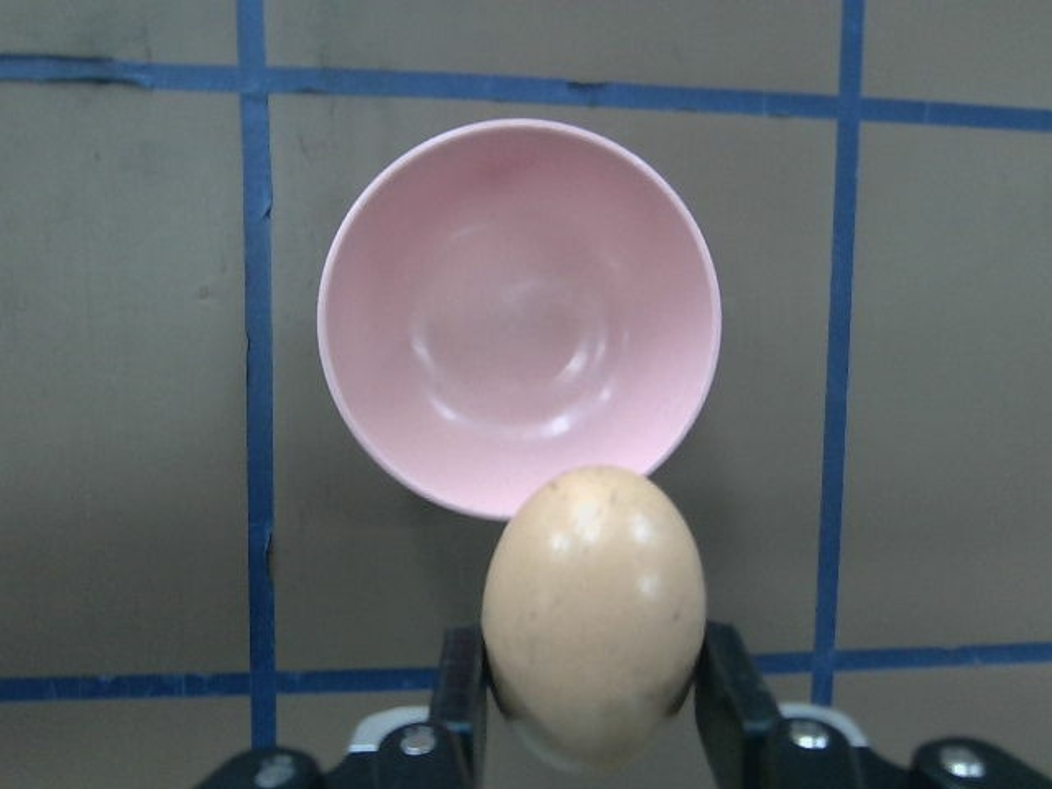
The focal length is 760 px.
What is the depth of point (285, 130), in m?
0.29
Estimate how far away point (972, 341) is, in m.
0.33
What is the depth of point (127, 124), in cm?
28.6
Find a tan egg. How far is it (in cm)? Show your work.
Pixel: (594, 600)
Edge pixels: (482, 618), (704, 618)
Size in the image = 704 - 482 = 222 px
Real size ~ 4.2 cm
Depth = focal length * real size / size in the image = 760 * 4.2 / 222 = 14.4 cm
